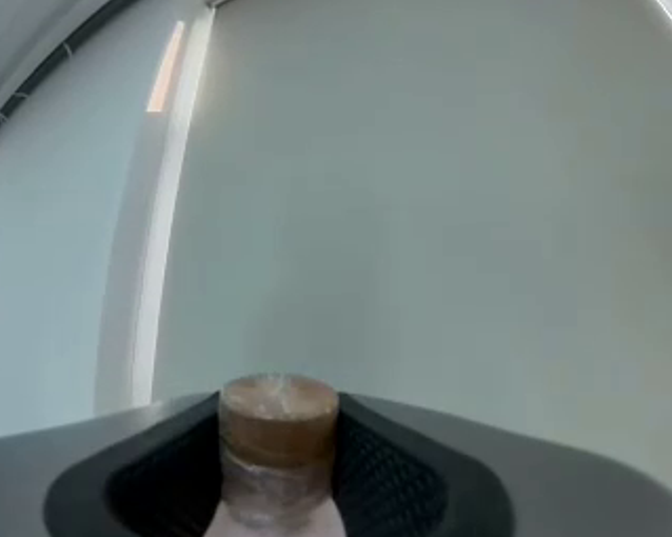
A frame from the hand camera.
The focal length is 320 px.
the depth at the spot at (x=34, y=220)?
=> 89cm
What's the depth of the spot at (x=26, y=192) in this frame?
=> 99cm
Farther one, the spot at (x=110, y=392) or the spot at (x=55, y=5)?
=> the spot at (x=55, y=5)
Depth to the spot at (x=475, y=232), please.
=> 60cm
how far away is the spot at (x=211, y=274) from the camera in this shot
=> 75cm
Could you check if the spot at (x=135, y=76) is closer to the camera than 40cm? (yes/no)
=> no
